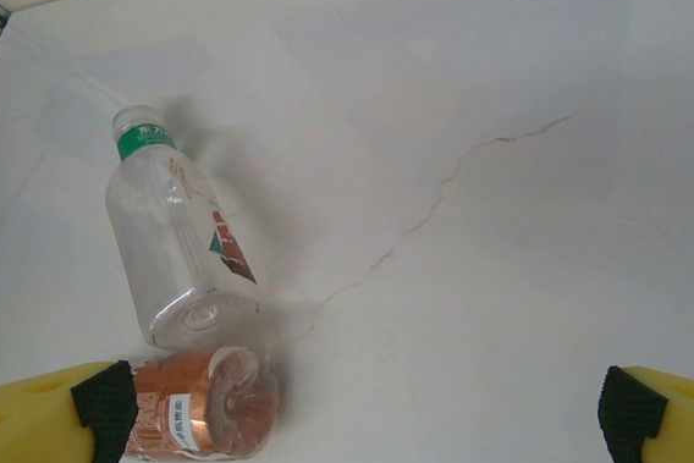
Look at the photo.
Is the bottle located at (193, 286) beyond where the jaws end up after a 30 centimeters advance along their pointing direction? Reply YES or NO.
NO
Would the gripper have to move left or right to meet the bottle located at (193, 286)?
Left
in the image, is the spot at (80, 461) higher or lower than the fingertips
Lower
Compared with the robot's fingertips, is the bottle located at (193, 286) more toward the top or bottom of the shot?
Top
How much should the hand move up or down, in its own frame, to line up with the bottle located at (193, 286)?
Down by 7.6 centimeters
